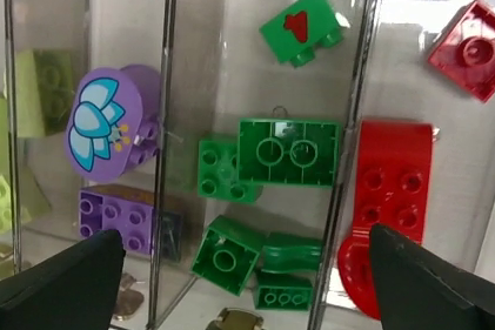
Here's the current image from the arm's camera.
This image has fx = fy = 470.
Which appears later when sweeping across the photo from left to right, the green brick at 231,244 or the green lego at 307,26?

the green lego

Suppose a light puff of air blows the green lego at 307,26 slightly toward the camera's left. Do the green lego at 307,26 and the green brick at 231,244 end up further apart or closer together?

closer together

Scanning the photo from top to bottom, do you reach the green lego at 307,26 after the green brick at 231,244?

no

